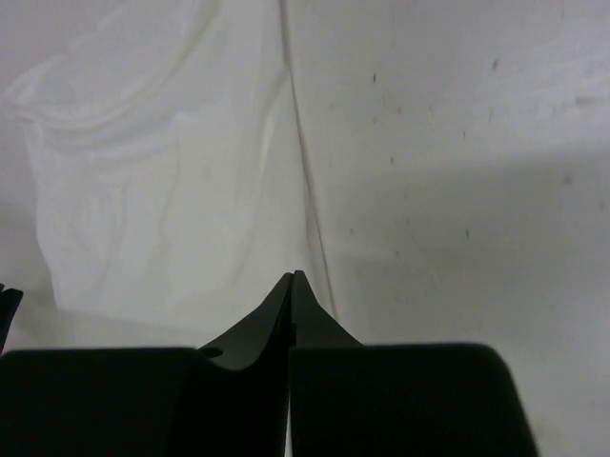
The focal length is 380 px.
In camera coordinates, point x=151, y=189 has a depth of 11.3 inches.
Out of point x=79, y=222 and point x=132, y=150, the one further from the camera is point x=79, y=222.
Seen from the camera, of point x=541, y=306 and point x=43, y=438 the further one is point x=541, y=306.
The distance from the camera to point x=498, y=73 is 6.0 inches.
